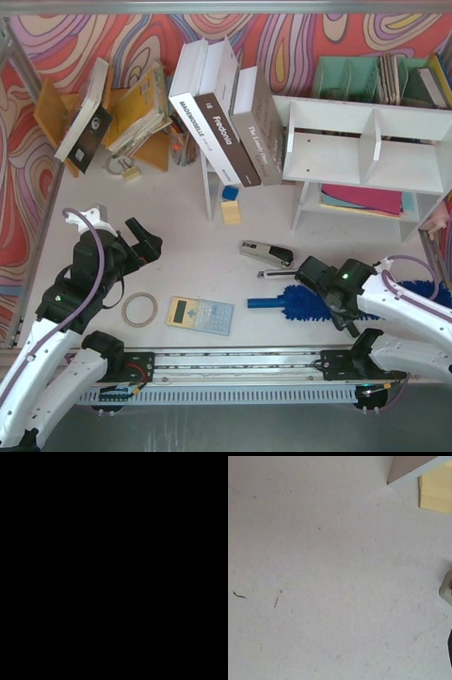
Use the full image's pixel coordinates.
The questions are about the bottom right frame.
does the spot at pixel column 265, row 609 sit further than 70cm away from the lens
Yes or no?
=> No.
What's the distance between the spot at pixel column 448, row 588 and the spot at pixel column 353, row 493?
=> About 15.5cm.
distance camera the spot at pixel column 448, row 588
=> About 42.2cm.
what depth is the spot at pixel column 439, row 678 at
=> About 40.9cm.
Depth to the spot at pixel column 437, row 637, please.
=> About 41.6cm.
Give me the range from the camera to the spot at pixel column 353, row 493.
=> About 38.6cm.
